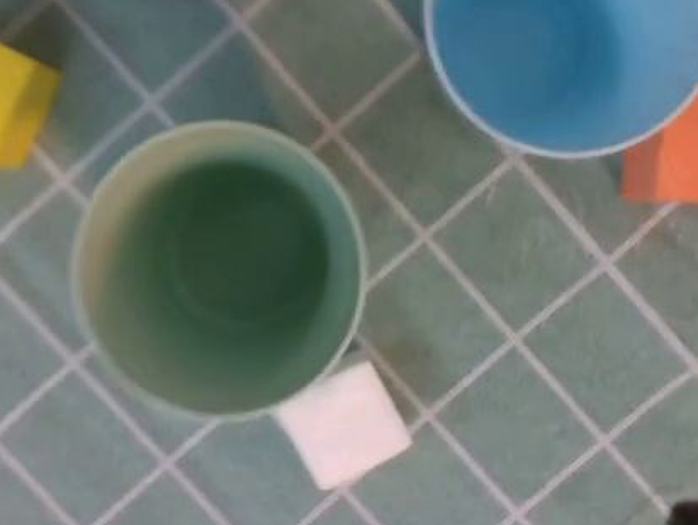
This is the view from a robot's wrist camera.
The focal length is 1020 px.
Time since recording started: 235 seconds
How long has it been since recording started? 235 seconds
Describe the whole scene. Two open, round containers, one green and one blue, are seen from above on a surface with a tile pattern. A white block sits against the green one, an orange block is beside the blue one, and part of a yellow block shows at the left edge. A small dark shape is just visible in the bottom right corner.
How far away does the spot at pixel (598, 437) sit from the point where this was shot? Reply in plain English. The camera is separated from the spot at pixel (598, 437) by 0.392 metres.
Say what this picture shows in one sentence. It shows a top-down view of a green cup and a blue cup with a few colored blocks around them on a tile-patterned surface.
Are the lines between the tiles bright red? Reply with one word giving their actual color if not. White
